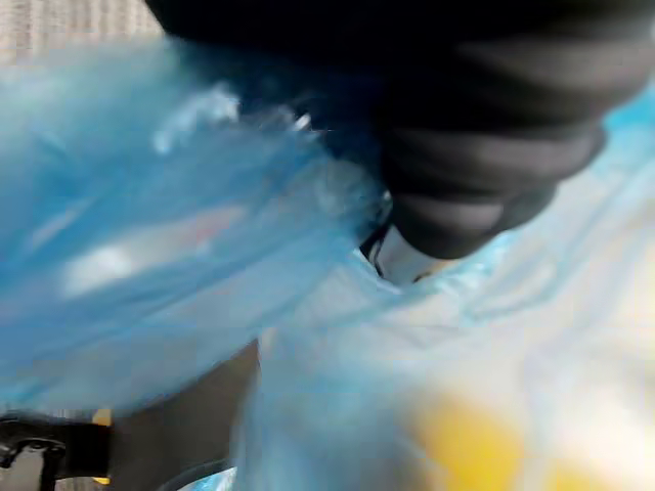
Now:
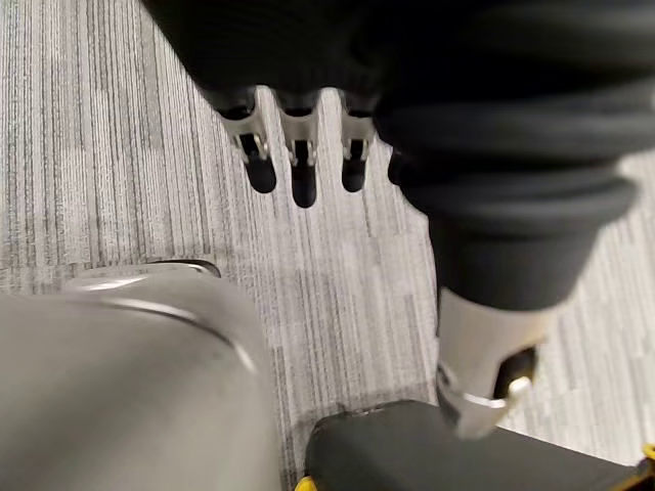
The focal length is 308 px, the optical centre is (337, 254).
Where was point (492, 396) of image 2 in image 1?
moved
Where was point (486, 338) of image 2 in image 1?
moved
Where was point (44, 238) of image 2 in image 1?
out of view
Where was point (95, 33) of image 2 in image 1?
out of view
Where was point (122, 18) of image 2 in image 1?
out of view
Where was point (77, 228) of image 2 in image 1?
out of view
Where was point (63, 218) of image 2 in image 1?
out of view
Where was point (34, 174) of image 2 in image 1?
out of view
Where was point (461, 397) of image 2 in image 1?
moved
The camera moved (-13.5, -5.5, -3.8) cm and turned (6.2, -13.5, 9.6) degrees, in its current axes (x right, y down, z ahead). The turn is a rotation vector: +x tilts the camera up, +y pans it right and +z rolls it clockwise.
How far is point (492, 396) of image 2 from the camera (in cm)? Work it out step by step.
Same point in image 1: it moved, so can't triangulate
Depth by eye: about 10.8 cm
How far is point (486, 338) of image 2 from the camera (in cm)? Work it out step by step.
Same point in image 1: it moved, so can't triangulate
Depth by eye: about 9.5 cm
